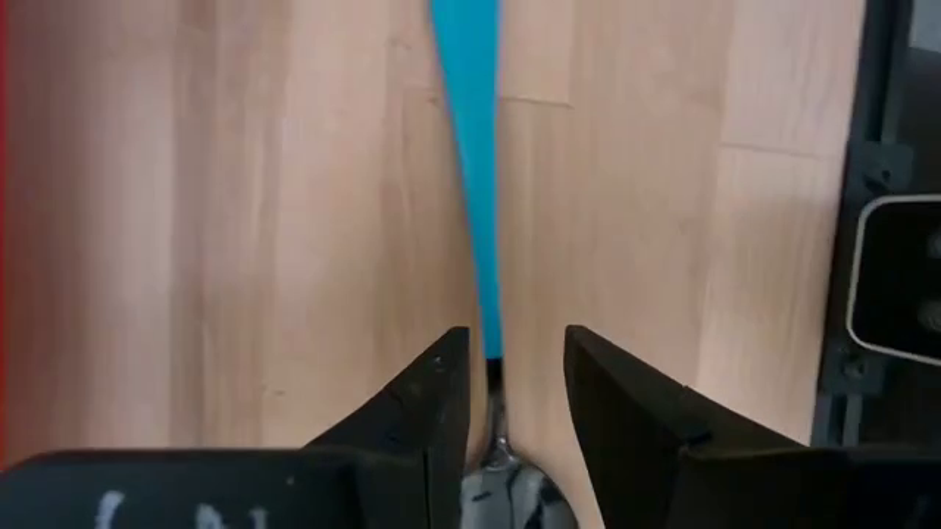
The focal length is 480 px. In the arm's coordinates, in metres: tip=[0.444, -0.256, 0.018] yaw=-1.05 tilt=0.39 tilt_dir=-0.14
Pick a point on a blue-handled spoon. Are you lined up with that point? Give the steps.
Blue-handled spoon: pixel (510, 497)
Where the gripper would land: (499, 340)
Error right in the image ≈ 0.003 m
Error up in the image ≈ -0.043 m
Image right, in the arm's axes = (cos(yaw), sin(yaw)) = (cos(-1.05), sin(-1.05)) = (0.498, -0.867)
Image up, in the arm's axes = (-sin(yaw), cos(yaw)) = (0.867, 0.498)
Move = error right × image right + error up × image up = 0.003 × (0.498, -0.867) + (-0.043) × (0.867, 0.498) = (-0.036, -0.024) m
Goal = tip + move = (0.444, -0.256) + (-0.036, -0.024) = (0.408, -0.280) m
Length of the move = √((-0.036)² + (-0.024)²) = 0.043 m
Lined up (within 0.02 m)? 0.043 ≥ 0.02, so no
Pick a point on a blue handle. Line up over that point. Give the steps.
Blue handle: pixel (468, 37)
Where the gripper would land: (499, 340)
Error right in the image ≈ -0.009 m
Error up in the image ≈ 0.074 m
Image right, in the arm's axes = (cos(yaw), sin(yaw)) = (cos(-1.05), sin(-1.05)) = (0.498, -0.867)
Image up, in the arm's axes = (-sin(yaw), cos(yaw)) = (0.867, 0.498)
Move = error right × image right + error up × image up = -0.009 × (0.498, -0.867) + 0.074 × (0.867, 0.498) = (0.060, 0.045) m
Goal = tip + move = (0.444, -0.256) + (0.060, 0.045) = (0.504, -0.211) m
Length of the move = √(0.060² + 0.045²) = 0.075 m
Already lined up (within 0.02 m)? 0.075 ≥ 0.02, so no
